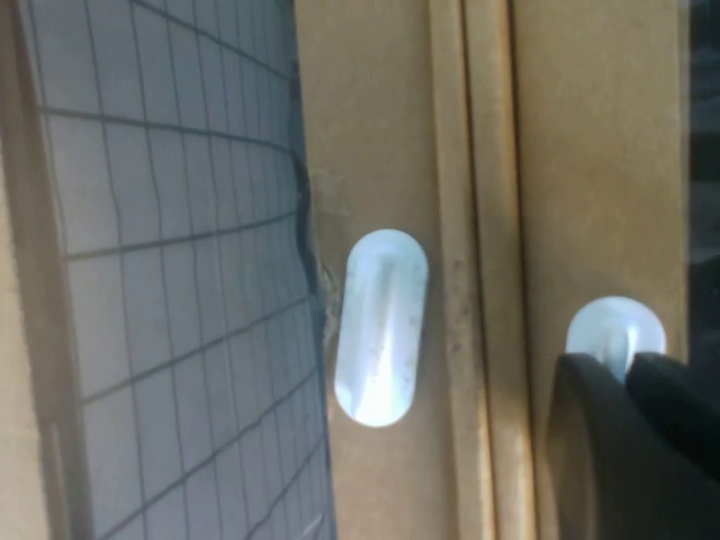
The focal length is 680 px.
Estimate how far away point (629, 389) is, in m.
0.111
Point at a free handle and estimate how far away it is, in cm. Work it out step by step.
Position in the image: (384, 326)
Edge pixels: (369, 426), (392, 230)
Span in the image = sqrt((392 - 369)**2 + (426 - 230)**2) = 197 px
True span ~ 4.0 cm
Distance = focal length * true span / span in the image = 680 * 4.0 / 197 = 13.8 cm
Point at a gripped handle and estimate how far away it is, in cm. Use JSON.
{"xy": [612, 331], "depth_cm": 12.2}
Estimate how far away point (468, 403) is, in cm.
13.0
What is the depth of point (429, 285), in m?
0.132
